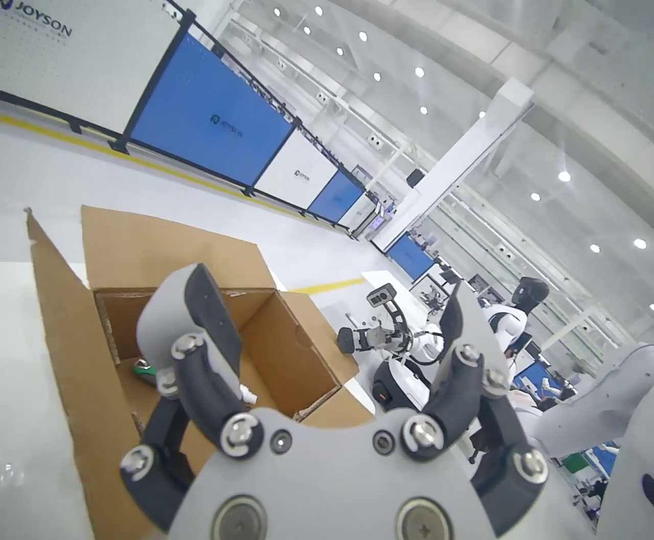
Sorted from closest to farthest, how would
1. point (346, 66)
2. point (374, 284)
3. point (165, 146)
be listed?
1. point (374, 284)
2. point (165, 146)
3. point (346, 66)

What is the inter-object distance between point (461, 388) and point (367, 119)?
724.9 cm

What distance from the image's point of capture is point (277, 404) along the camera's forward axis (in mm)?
493

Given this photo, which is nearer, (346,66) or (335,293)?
(335,293)

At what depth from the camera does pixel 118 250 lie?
0.286 meters

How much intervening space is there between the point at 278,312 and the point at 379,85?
7292 millimetres

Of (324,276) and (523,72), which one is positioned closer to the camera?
(324,276)

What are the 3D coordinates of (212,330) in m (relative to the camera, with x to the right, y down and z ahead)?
(-0.045, 0.023, 0.090)

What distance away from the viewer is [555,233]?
5.756 m

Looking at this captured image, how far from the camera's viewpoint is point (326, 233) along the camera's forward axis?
4.691m

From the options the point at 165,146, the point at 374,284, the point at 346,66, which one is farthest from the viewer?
the point at 346,66

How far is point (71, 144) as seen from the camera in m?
1.513

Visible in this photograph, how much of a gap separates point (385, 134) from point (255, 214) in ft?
15.691

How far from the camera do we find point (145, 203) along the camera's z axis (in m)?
1.694

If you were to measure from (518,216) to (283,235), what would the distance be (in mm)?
6132

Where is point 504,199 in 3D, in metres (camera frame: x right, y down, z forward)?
(4.379, -1.820, 6.161)

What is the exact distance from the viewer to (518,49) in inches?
148.08

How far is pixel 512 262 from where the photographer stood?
6410 mm

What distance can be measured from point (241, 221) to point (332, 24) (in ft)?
19.373

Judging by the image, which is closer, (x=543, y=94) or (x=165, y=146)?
(x=165, y=146)

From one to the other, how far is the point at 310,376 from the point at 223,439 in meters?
0.437

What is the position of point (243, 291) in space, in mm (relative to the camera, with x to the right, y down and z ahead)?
(-165, 40, 447)

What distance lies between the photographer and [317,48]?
582.5cm
